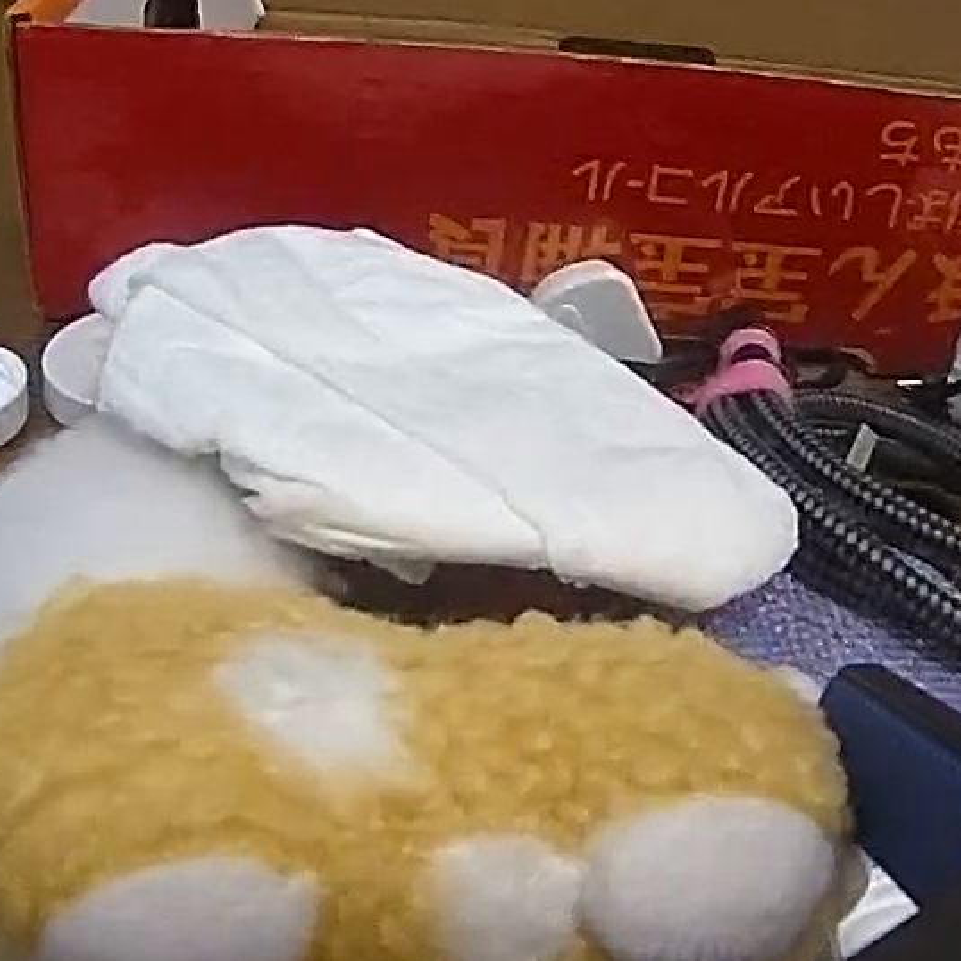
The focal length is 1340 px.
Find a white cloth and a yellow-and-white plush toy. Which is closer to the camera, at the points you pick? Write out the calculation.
White cloth: pixel (397, 408), depth: about 18.4 cm
Yellow-and-white plush toy: pixel (208, 795), depth: about 11.5 cm
Depths: 11.5 < 18.4
Closer to the camera: yellow-and-white plush toy
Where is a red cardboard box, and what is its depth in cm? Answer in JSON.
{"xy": [813, 118], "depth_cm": 26.1}
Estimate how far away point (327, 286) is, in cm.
21.0
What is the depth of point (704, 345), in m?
0.281
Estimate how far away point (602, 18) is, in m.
0.483
